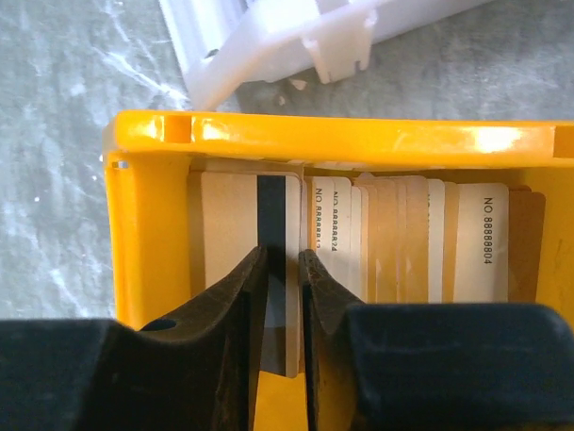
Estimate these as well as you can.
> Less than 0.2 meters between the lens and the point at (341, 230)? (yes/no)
yes
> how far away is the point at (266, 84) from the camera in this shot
0.162 meters
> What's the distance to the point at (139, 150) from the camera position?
0.096 meters
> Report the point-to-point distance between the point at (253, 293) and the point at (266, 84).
0.099 meters
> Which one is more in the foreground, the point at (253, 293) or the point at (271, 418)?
the point at (253, 293)
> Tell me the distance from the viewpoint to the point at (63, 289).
0.199 meters
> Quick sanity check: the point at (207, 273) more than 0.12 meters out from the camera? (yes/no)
yes
